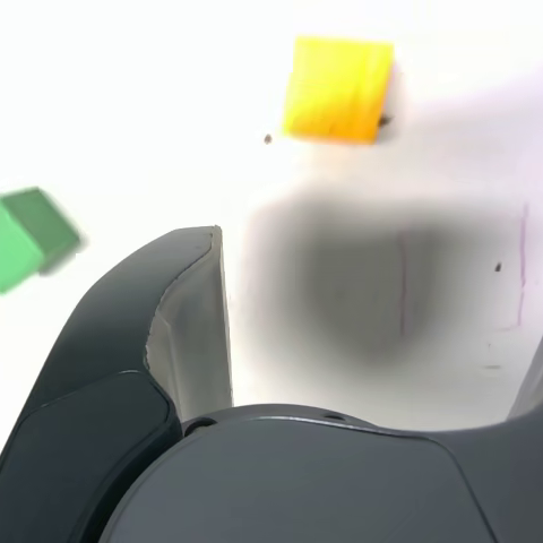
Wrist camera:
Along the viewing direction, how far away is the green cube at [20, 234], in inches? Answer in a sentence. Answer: The estimated depth of the green cube at [20, 234] from the camera is 8.9 inches.
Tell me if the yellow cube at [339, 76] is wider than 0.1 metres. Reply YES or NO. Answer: NO
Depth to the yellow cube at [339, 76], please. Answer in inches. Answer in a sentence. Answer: The yellow cube at [339, 76] is at a depth of 7.3 inches.
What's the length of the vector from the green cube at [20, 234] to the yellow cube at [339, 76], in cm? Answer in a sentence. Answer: The real-world distance between the green cube at [20, 234] and the yellow cube at [339, 76] is approximately 17.1 centimetres.
